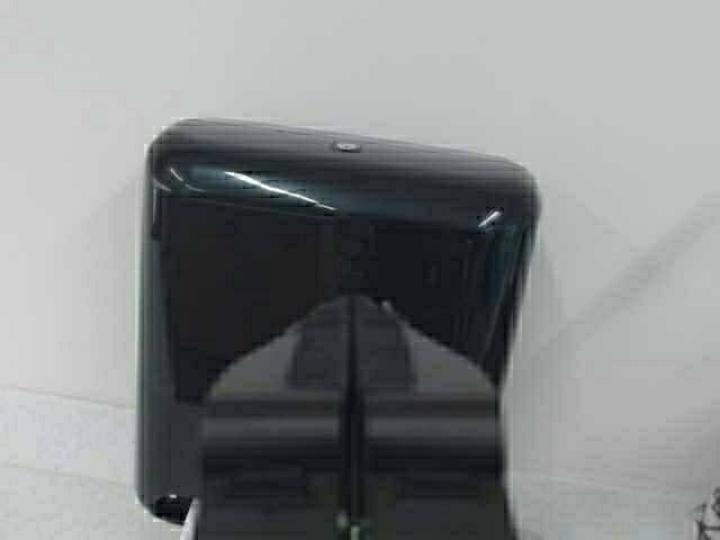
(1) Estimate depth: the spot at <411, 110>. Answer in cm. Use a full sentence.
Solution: The distance from the camera to the spot at <411, 110> is 66.0 cm.
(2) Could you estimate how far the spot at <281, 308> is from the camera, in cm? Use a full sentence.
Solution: The camera sees the spot at <281, 308> at a depth of 54.8 cm.
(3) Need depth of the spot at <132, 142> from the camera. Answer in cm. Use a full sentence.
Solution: Along the camera's viewing axis, the spot at <132, 142> is 68.7 cm out.
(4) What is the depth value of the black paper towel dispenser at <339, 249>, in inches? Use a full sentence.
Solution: From the lens, the black paper towel dispenser at <339, 249> is about 21.1 in away.
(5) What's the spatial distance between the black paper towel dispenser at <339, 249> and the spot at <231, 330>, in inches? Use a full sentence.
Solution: The distance from the black paper towel dispenser at <339, 249> to the spot at <231, 330> is 4.0 in.
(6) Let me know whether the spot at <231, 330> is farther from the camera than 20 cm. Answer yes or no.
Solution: yes
